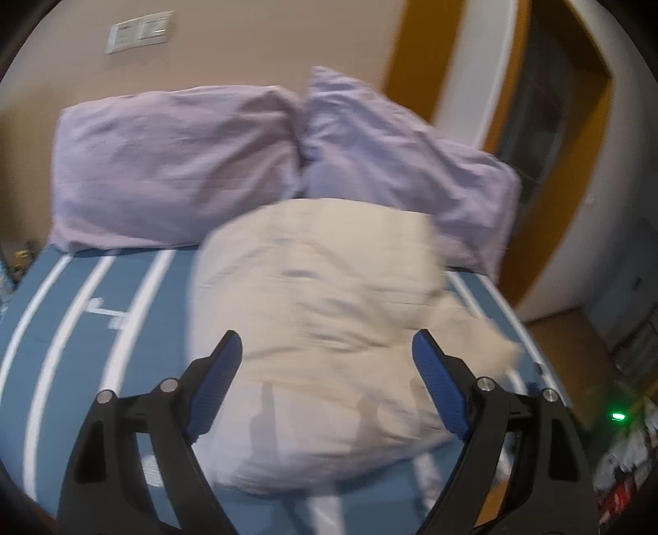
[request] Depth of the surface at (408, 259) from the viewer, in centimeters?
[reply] Depth: 20 centimeters.
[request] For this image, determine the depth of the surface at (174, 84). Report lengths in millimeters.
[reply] It's 365 millimeters away.
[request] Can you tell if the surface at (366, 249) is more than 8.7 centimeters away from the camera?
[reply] yes
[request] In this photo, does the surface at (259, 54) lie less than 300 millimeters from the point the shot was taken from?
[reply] no
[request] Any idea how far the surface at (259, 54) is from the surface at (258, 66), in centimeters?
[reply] That's roughly 3 centimeters.
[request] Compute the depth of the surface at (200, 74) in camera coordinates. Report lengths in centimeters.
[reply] It's roughly 37 centimeters from the lens.
